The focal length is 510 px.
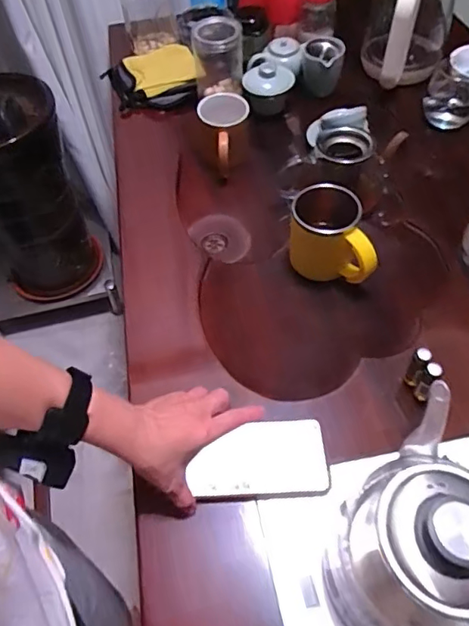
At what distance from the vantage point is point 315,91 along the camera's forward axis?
91.6 cm

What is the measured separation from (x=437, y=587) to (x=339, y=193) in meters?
0.434

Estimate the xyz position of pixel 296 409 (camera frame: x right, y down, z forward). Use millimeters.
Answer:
(69, 105, 584)

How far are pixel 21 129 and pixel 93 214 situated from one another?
0.569 meters

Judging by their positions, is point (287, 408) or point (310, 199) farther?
point (310, 199)

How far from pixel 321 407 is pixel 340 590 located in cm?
17.9

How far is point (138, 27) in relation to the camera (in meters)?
1.102

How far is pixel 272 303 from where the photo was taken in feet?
2.288

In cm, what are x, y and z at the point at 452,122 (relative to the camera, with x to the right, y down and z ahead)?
(37.0, -32.6, 84.6)

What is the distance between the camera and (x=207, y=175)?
0.844 meters

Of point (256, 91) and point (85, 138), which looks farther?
point (85, 138)

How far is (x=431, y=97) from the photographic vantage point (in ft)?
2.673

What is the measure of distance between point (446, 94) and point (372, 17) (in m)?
0.217

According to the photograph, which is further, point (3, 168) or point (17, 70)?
point (17, 70)

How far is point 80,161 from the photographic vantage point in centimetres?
139.9

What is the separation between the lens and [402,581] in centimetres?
36.7

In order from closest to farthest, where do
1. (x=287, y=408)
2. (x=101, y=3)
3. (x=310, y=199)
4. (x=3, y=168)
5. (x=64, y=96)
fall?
(x=287, y=408)
(x=310, y=199)
(x=3, y=168)
(x=101, y=3)
(x=64, y=96)

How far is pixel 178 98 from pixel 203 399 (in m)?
0.643

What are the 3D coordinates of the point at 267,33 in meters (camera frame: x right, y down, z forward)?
(0.063, -0.536, 0.921)

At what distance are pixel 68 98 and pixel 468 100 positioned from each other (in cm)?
98.1

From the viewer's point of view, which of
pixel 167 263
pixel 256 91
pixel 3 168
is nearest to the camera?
pixel 256 91

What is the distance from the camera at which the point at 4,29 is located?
3.600ft

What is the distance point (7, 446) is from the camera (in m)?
0.443
